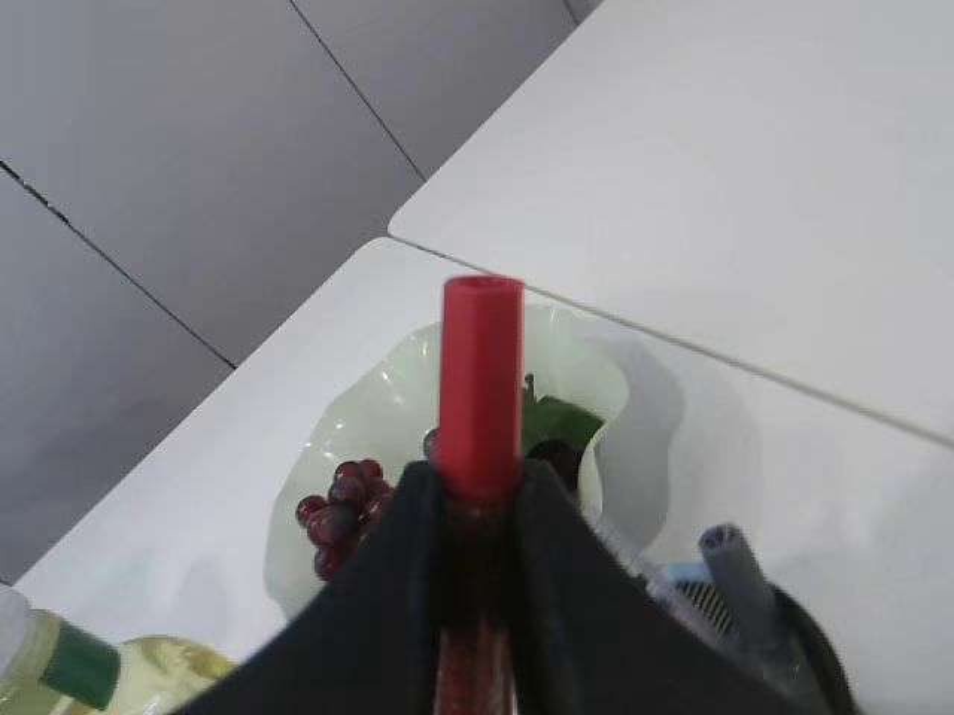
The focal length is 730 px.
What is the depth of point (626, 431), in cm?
40.6
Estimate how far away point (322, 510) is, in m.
0.370
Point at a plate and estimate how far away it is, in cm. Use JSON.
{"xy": [379, 420], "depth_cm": 48.0}
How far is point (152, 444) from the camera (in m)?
1.032
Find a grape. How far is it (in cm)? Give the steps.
Position in the image: (333, 525)
Endpoints: (307, 524), (357, 524)
Size in the image = 357 − 307 = 50 px
Real size ≈ 2.6 cm
Depth = focal length × real size ÷ size in the image = 730 × 2.6 ÷ 50 = 38.0 cm
